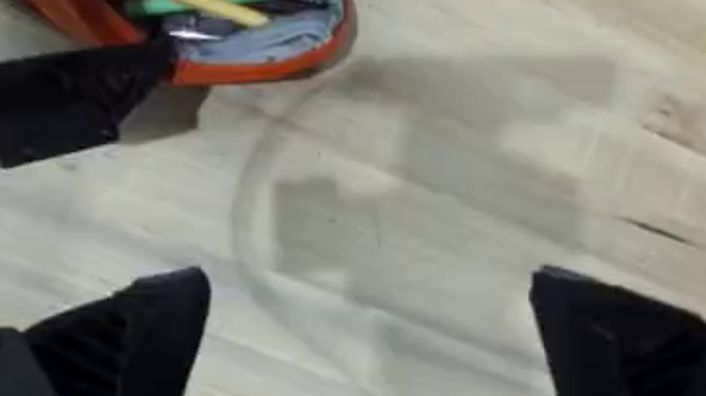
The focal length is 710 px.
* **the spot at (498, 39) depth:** 45.6 cm.
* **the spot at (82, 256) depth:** 46.3 cm.
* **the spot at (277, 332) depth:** 47.8 cm.
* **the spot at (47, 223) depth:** 45.9 cm.
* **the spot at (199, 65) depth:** 40.2 cm.
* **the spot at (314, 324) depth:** 47.9 cm.
